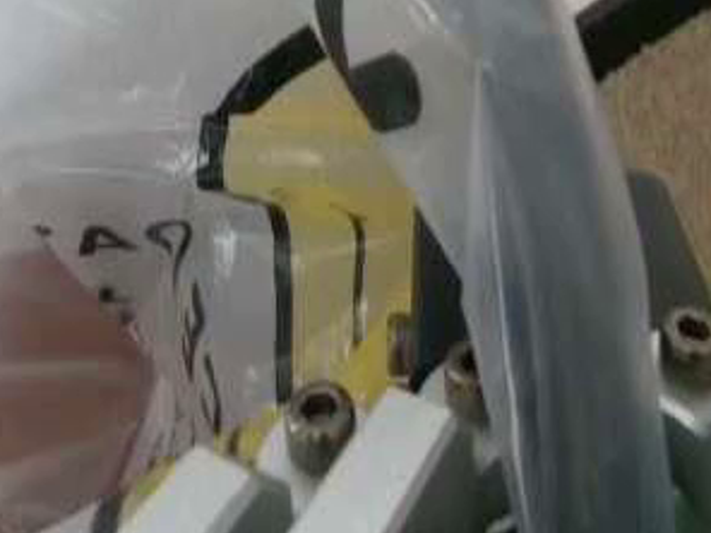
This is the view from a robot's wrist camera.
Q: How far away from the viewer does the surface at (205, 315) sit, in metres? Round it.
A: 0.17 metres
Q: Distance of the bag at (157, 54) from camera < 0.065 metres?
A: no
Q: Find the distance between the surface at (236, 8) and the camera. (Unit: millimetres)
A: 131 millimetres
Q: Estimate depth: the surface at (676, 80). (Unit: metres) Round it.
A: 0.49 metres
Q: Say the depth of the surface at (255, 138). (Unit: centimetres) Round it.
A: 14 centimetres
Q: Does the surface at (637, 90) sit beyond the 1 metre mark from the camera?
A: no
